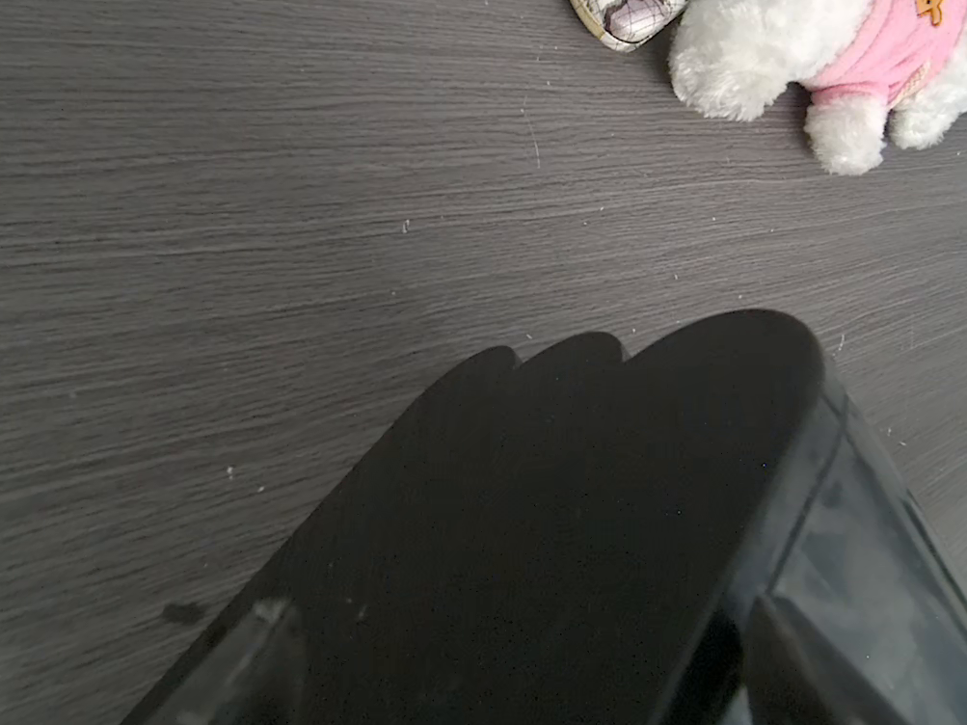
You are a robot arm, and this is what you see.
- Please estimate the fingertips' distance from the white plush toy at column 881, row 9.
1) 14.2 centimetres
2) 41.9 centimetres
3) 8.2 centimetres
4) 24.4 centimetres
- 2)
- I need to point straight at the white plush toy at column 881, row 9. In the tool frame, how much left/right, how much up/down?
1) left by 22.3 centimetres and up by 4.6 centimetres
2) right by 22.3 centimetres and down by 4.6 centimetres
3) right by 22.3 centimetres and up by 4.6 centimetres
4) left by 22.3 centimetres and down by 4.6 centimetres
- 3)
